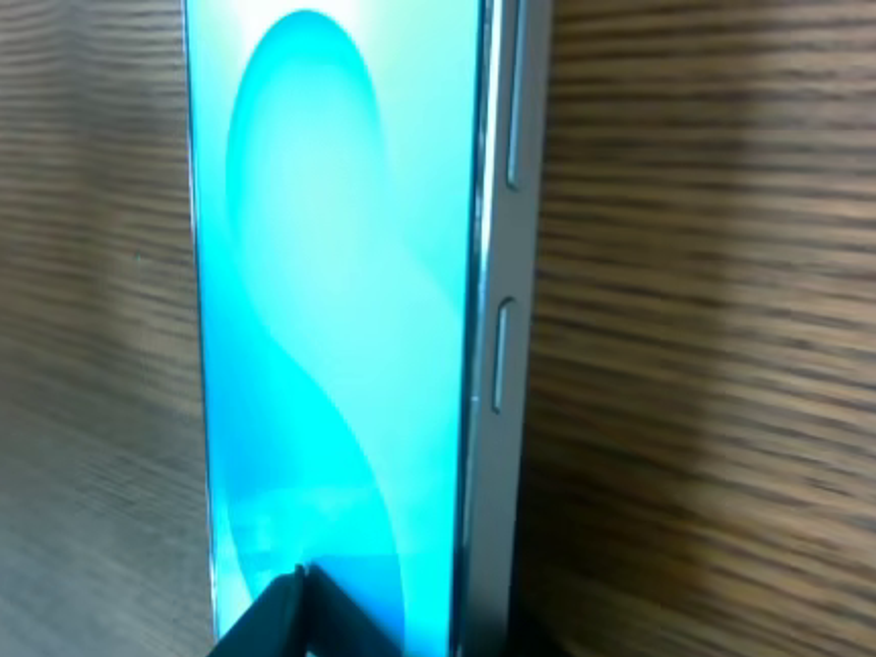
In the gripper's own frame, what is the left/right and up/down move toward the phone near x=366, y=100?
left 0.3cm and up 6.7cm
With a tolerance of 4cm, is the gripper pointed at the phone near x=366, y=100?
no
